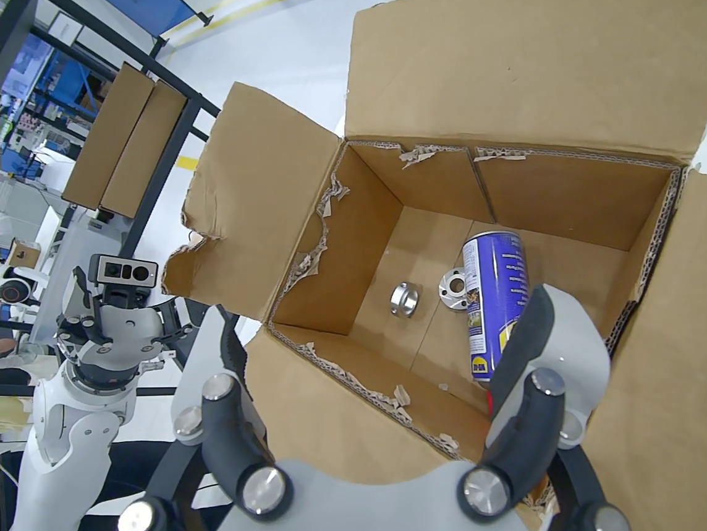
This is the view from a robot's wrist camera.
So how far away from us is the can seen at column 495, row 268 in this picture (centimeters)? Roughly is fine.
Roughly 31 centimeters.
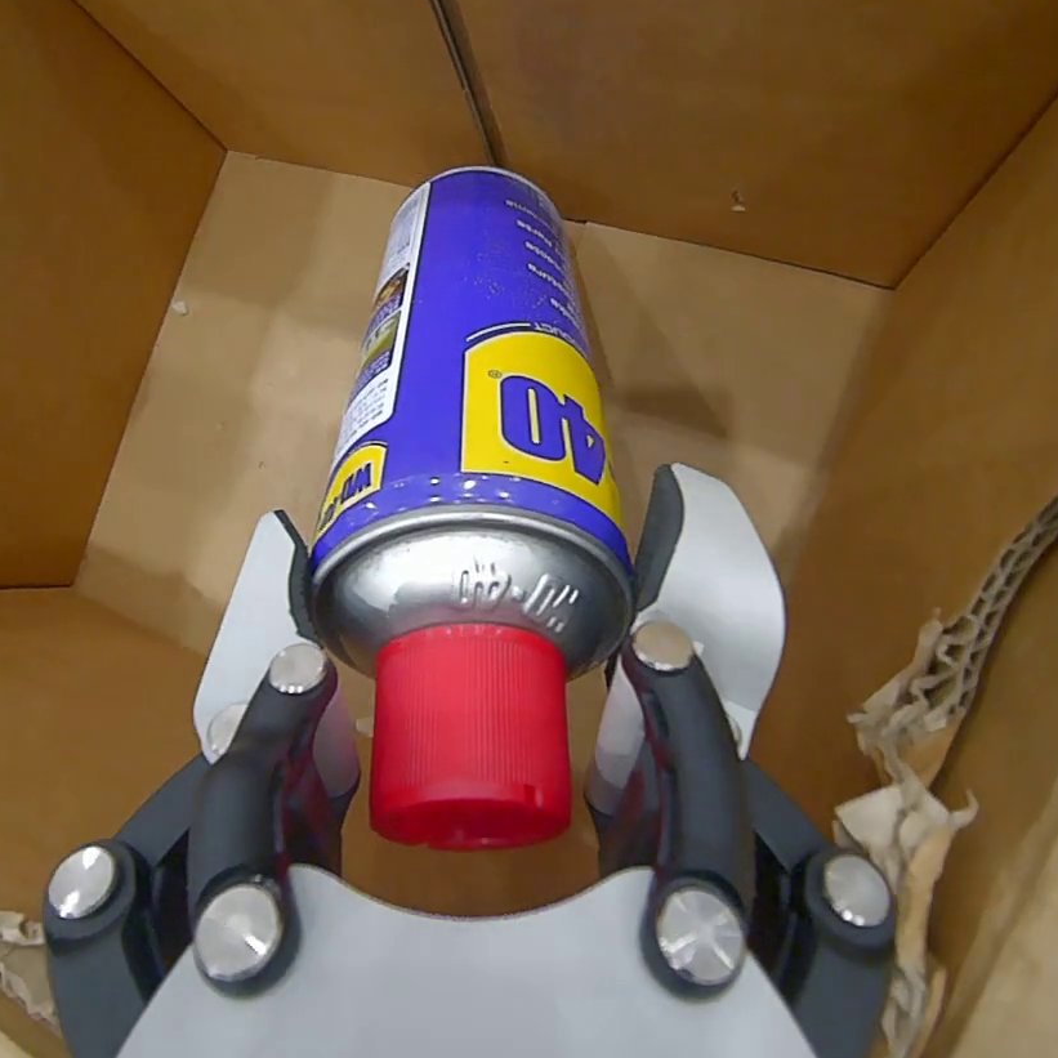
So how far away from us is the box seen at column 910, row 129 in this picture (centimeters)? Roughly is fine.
Roughly 15 centimeters.
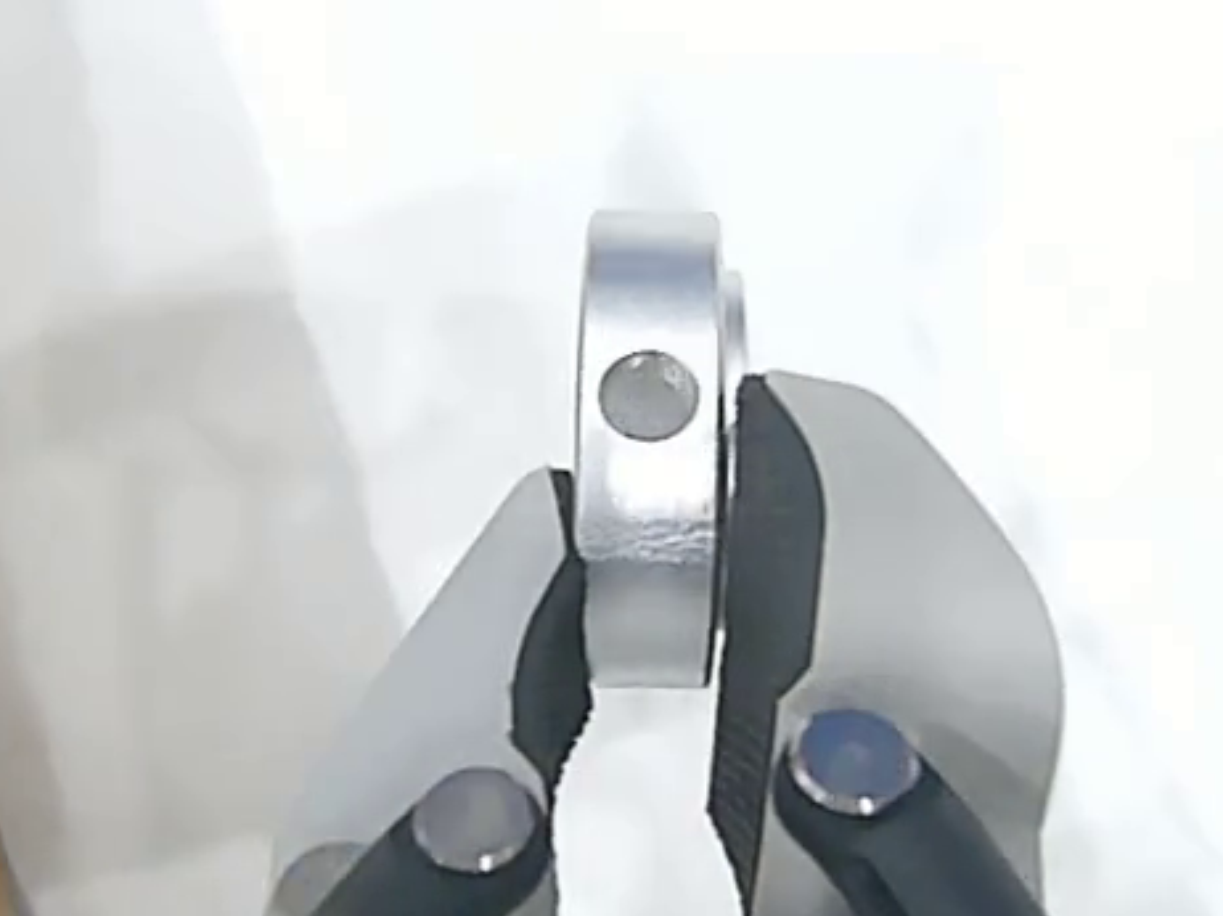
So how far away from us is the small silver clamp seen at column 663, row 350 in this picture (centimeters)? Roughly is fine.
Roughly 11 centimeters.
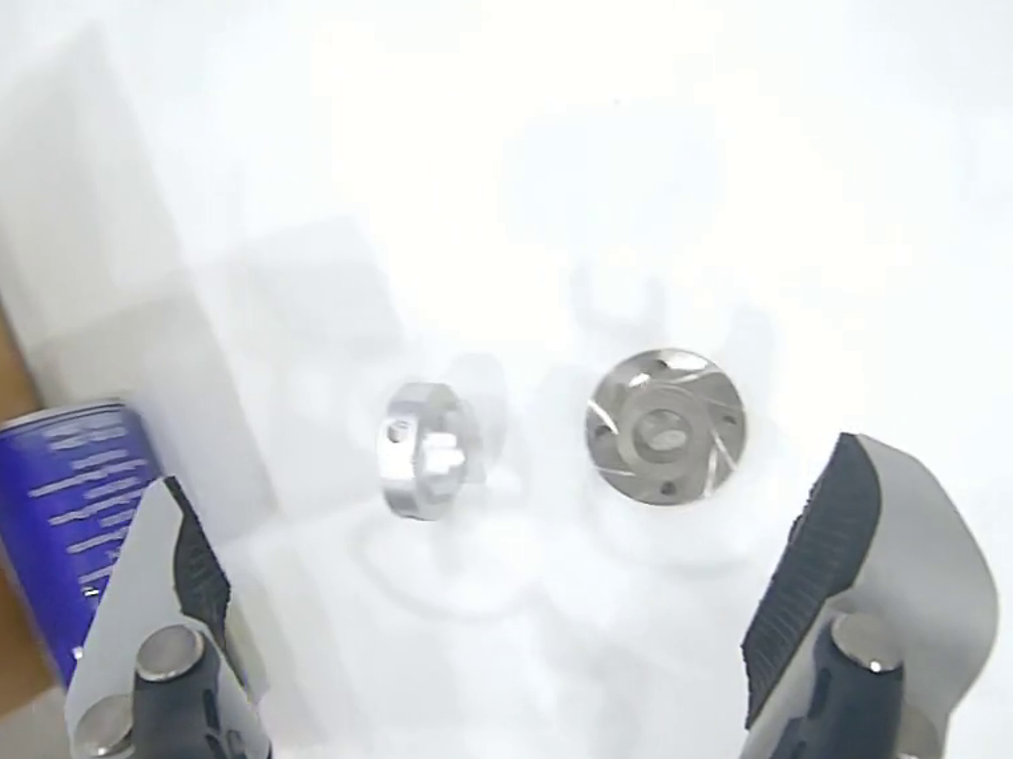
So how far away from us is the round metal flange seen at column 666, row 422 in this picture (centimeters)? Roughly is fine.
Roughly 24 centimeters.
